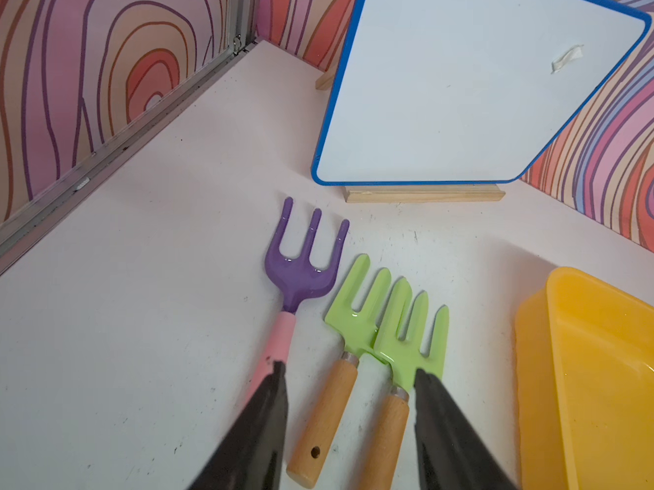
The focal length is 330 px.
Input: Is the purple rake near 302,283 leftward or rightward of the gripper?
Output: Left.
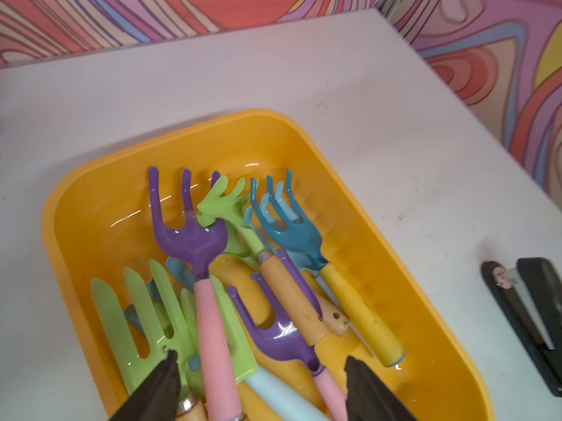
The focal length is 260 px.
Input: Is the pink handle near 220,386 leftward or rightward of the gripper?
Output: Left.
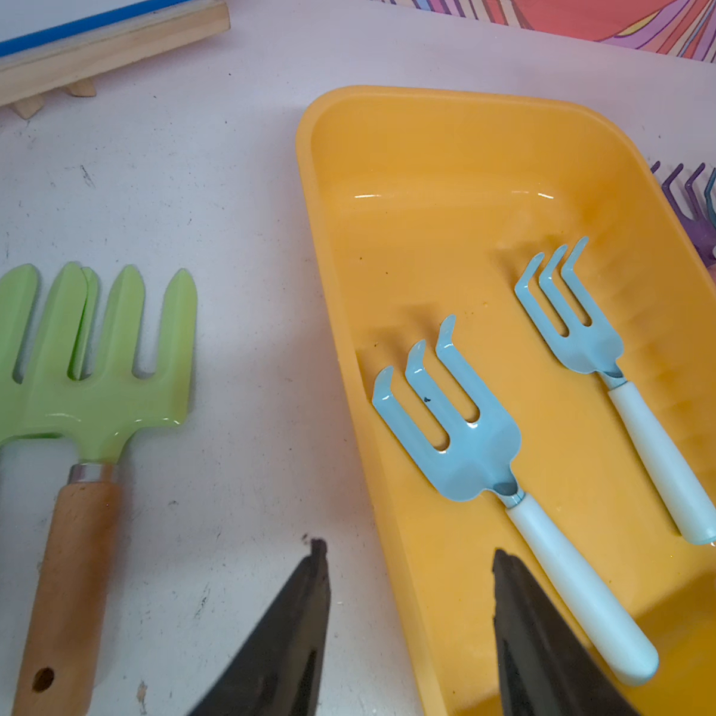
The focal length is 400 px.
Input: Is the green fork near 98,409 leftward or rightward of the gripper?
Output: Left.
